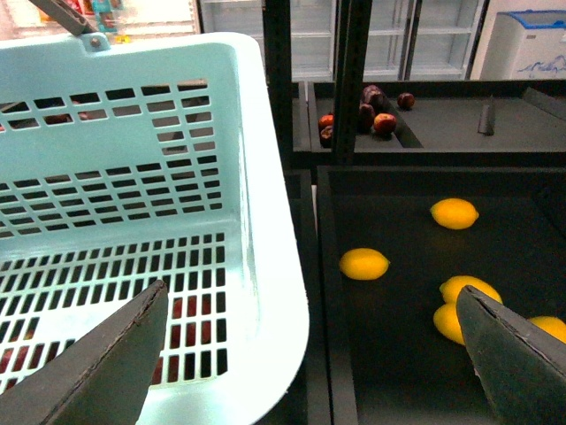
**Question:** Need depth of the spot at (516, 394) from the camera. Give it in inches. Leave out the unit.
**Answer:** 3.1

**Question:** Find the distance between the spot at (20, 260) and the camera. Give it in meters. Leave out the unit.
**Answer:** 0.375

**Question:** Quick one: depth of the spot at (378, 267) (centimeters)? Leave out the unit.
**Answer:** 62.3

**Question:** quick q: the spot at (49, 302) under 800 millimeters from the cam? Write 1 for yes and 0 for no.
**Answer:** 1

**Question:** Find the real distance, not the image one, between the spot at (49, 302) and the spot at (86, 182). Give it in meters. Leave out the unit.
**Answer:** 0.123

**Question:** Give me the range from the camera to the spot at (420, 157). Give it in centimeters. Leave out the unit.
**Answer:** 89.7

